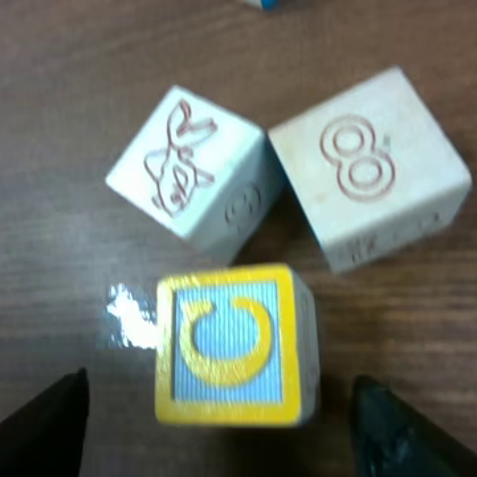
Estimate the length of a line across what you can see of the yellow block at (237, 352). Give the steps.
Real size ≈ 2.9 cm
Edges: (237, 269), (237, 425)
Apparent size = 425 − 269 = 156 px
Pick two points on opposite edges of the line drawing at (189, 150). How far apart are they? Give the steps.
Real size ≈ 2.4 cm
Edges: (157, 207), (209, 117)
Apparent size = √((209 − 157)² + (207 − 117)²) = 104 px
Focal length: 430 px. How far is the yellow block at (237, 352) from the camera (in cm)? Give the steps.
Distance from the camera = focal length × real size ÷ apparent size = 430 × 2.9 ÷ 156 = 8.0 cm
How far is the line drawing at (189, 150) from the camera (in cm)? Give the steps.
Distance from the camera = focal length × real size ÷ apparent size = 430 × 2.4 ÷ 104 = 9.9 cm
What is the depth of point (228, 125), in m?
0.098
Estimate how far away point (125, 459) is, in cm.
11.5
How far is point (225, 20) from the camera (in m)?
0.147
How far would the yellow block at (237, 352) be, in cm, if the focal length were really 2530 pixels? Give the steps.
Distance from the camera = focal length × real size ÷ apparent size = 2530 × 2.9 ÷ 156 = 47.0 cm
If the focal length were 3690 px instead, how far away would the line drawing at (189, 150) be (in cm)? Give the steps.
Distance from the camera = focal length × real size ÷ apparent size = 3690 × 2.4 ÷ 104 = 85.2 cm
